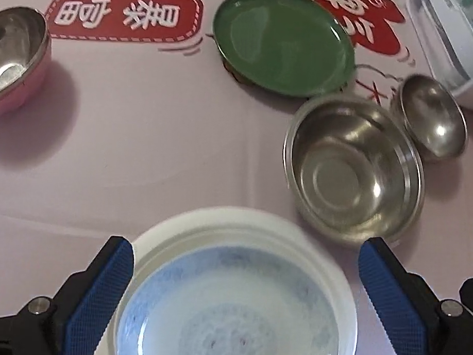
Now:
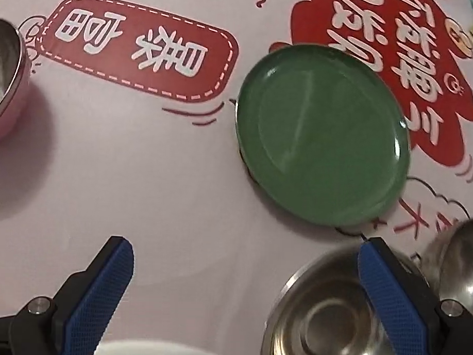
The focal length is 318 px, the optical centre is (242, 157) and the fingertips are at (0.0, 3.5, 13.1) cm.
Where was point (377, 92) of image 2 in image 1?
[315, 11]
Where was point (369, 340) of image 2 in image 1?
[374, 177]
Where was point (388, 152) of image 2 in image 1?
[336, 45]
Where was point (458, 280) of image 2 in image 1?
[425, 123]
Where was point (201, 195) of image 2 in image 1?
[204, 99]
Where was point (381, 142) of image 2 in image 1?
[328, 42]
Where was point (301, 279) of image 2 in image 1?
[297, 138]
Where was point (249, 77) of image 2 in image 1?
[215, 18]
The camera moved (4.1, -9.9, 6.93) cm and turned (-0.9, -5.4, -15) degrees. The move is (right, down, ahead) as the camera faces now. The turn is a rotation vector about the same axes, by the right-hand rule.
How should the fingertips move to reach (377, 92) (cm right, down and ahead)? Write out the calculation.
Match in image 1: (315, 11)
Lens distortion: too large to triangulate
Estimated depth ≈ 30.0 cm
Right of the camera ≈ 13.8 cm
Down from the camera ≈ -6.6 cm
Offset = (right, down, depth) - fingertips = (13.8, -6.6, 30.0) - (0.0, 3.5, 13.1) = (13.8, -10.1, 16.9) cm
Between the fingers? no
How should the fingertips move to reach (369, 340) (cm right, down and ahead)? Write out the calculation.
Match in image 1: (374, 177)
Lens distortion: too large to triangulate
Estimated depth ≈ 23.4 cm
Right of the camera ≈ 11.4 cm
Down from the camera ≈ 16.3 cm
Offset = (right, down, depth) - fingertips = (11.4, 16.3, 23.4) - (0.0, 3.5, 13.1) = (11.4, 12.8, 10.3) cm
Between the fingers? no
